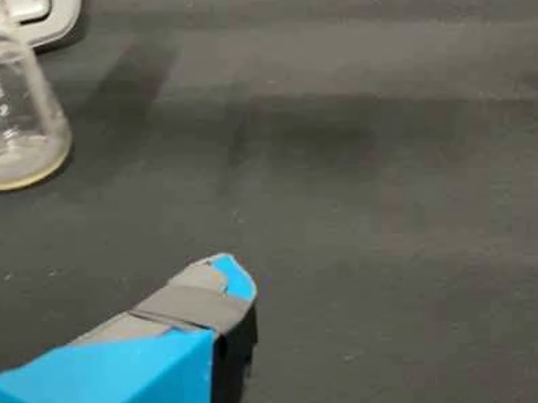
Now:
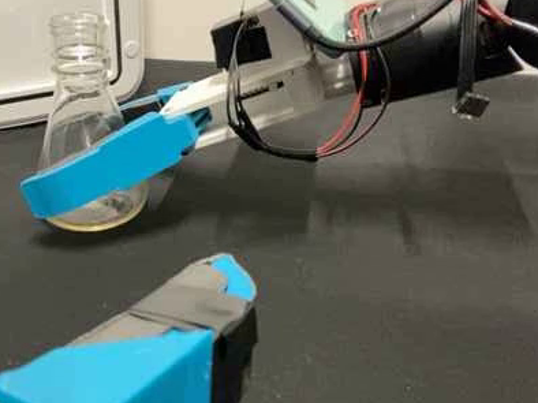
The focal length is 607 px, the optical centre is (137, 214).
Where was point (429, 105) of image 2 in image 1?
[394, 28]
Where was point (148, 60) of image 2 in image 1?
out of view
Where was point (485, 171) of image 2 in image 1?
[451, 98]
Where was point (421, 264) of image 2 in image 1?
[375, 208]
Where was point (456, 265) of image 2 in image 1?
[414, 208]
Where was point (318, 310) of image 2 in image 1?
[255, 270]
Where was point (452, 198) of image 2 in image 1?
[414, 131]
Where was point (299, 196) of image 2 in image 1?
[245, 137]
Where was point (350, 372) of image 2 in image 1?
[286, 342]
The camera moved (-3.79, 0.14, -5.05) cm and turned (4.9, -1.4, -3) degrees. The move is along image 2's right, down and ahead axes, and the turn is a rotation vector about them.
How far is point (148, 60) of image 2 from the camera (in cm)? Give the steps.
In image 1: out of view, so can't triangulate
Depth by eye ≈ 78.5 cm
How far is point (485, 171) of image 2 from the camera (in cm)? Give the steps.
In image 1: (451, 98)
Lens distortion: too large to triangulate
Depth by eye ≈ 47.8 cm
